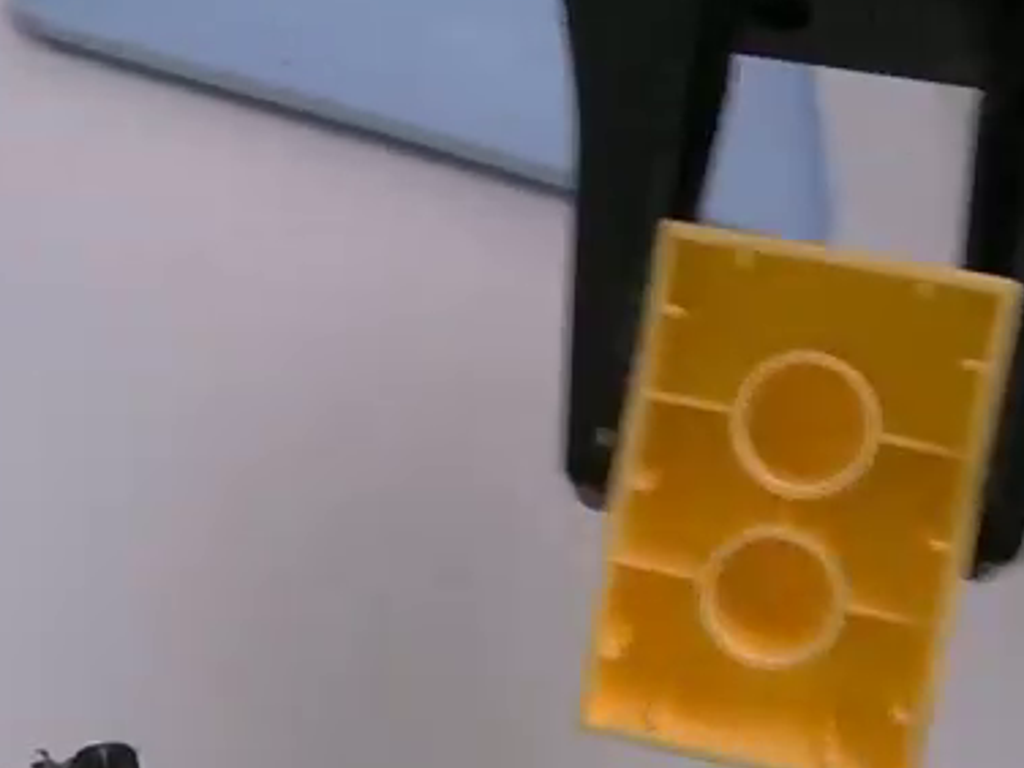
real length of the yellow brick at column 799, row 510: 5 cm
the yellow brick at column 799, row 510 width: 3 cm
